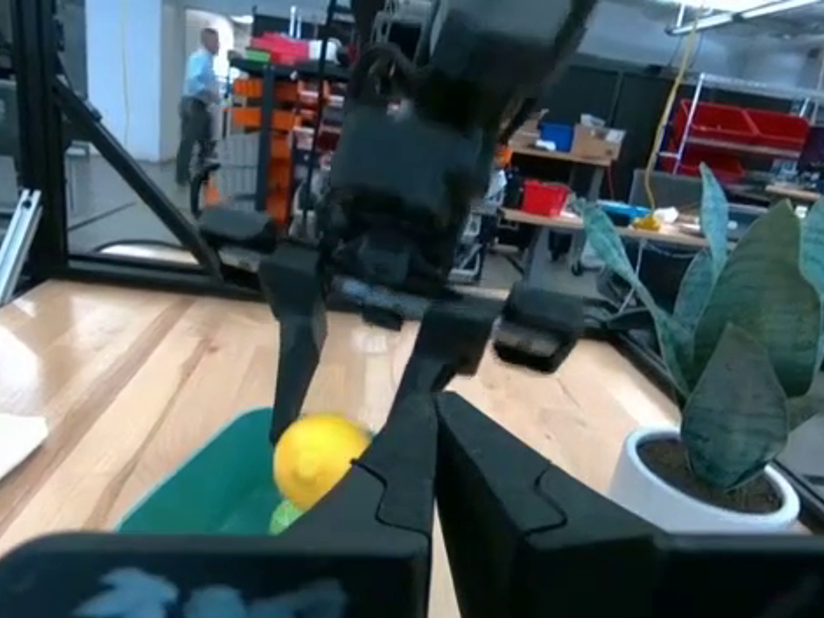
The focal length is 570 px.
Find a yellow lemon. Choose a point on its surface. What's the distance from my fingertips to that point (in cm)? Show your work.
Where the fingertips would meet: at (435, 412), depth ≈ 10.9 cm
Yellow lemon: at (324, 440), depth ≈ 22.0 cm
Ahead = object depth − fingertip depth = 22.0 − 10.9 = 11.1 cm
Right of the fingertips ≈ -3.2 cm
Down from the fingertips ≈ 3.0 cm
Distance = √(ahead² + right² + down²) = √(11.1² + (-3.2)² + 3.0²) = 11.9 cm
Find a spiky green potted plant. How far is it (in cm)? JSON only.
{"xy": [744, 333], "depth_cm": 21.3}
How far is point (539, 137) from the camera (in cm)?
359.0
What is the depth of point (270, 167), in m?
2.569
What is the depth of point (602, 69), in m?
3.668
